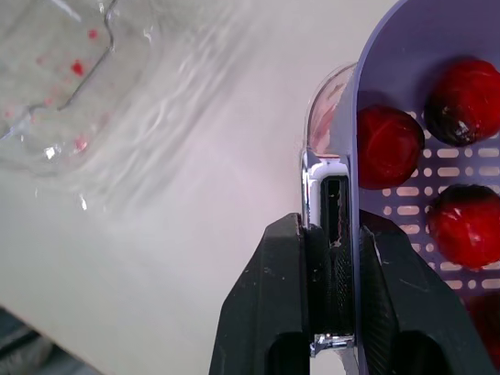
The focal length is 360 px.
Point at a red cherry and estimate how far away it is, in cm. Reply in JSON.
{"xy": [468, 225], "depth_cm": 11.9}
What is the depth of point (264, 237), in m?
0.078
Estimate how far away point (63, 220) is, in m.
0.241
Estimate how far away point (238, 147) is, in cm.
24.7
